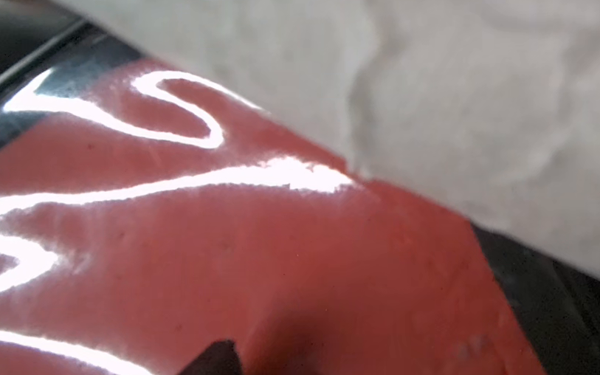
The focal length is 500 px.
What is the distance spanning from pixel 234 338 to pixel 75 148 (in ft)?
0.202

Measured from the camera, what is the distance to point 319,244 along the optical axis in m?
0.123

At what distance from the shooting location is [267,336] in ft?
0.418

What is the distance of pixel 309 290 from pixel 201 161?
1.58 inches

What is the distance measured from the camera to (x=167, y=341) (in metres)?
0.137

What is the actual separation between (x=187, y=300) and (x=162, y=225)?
0.018 m

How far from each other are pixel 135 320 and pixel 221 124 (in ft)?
0.153

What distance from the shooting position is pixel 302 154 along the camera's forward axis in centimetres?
12.5

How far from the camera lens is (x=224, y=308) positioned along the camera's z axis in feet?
0.431

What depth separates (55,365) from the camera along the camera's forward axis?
0.147m

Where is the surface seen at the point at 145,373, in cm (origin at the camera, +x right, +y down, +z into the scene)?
(-3.2, 3.8, 13.8)

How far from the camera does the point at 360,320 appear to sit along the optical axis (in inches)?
4.68

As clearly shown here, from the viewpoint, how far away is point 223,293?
0.132 m

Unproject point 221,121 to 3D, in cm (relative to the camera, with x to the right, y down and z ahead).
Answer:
(-1.8, -1.6, 13.3)

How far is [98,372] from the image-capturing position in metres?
0.142

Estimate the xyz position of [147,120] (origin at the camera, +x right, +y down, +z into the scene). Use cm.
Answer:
(-3.5, -1.7, 14.1)

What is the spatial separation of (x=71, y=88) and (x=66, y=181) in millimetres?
22
